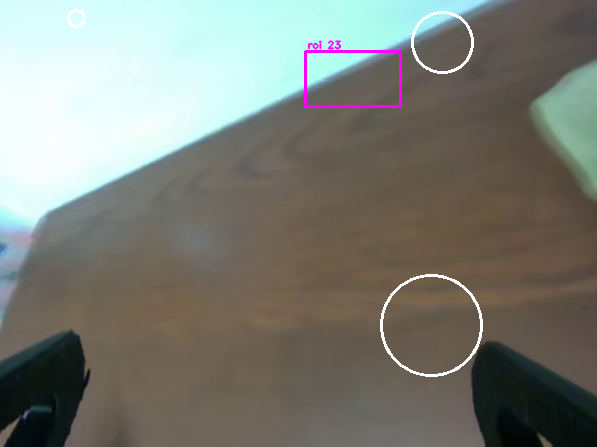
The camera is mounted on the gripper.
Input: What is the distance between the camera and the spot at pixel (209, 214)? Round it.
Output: 24 in
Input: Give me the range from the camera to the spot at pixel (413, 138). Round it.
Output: 17 in
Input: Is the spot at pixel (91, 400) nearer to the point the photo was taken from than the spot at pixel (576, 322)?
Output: No
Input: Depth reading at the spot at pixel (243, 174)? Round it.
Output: 23 in
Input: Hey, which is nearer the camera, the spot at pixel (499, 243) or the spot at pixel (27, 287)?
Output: The spot at pixel (499, 243)
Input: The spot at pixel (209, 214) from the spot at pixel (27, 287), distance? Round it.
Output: 24 in
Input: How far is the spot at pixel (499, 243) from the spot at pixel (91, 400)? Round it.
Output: 24 in
